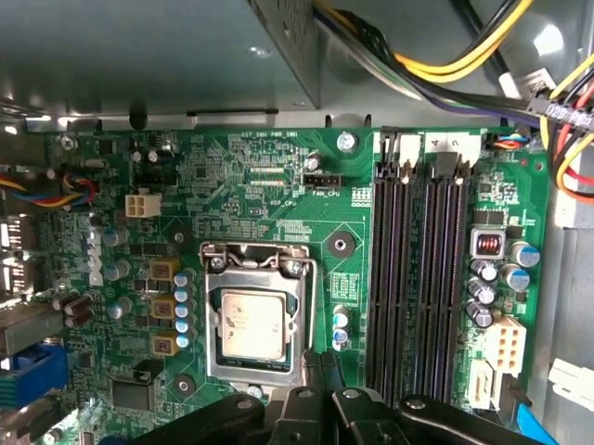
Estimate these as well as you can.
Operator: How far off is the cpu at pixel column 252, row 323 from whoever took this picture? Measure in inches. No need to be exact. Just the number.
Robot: 7
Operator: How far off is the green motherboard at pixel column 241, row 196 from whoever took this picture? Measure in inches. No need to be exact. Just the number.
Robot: 7
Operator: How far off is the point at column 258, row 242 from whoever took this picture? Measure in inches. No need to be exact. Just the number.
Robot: 7
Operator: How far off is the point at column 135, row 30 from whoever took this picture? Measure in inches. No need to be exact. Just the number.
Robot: 3
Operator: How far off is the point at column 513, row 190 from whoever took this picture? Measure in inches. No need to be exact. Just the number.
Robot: 6
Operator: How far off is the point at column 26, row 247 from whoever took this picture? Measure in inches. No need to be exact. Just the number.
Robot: 7
